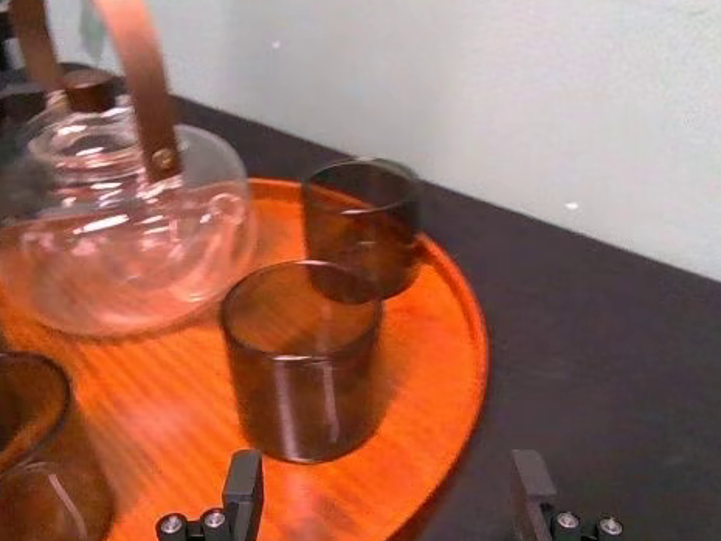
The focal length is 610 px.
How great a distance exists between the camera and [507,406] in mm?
285

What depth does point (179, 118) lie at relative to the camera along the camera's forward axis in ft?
2.089

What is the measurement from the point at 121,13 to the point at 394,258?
0.175 meters

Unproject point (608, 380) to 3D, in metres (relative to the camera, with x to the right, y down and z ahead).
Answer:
(0.123, 0.055, 0.299)

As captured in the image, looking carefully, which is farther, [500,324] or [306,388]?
[500,324]

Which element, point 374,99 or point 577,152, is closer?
point 577,152

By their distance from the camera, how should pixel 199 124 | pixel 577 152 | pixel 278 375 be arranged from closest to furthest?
pixel 278 375 → pixel 577 152 → pixel 199 124

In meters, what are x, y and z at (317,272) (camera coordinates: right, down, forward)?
(-0.019, 0.001, 0.272)

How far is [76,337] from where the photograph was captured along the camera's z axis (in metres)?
0.327

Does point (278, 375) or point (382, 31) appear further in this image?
point (382, 31)

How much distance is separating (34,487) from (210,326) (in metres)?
0.147

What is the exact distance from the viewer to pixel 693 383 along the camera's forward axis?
296 millimetres

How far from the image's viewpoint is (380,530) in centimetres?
20.9

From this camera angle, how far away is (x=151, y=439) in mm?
267

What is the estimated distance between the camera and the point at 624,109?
379 millimetres

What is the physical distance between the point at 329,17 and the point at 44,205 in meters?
0.305

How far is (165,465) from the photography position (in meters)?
0.254

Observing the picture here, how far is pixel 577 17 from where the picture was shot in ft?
1.232

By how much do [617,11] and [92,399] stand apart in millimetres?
358

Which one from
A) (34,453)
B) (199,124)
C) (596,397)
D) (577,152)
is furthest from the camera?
(199,124)

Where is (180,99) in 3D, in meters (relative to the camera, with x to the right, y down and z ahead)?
(-0.202, -0.191, 0.689)

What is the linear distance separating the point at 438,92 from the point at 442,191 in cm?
7.5
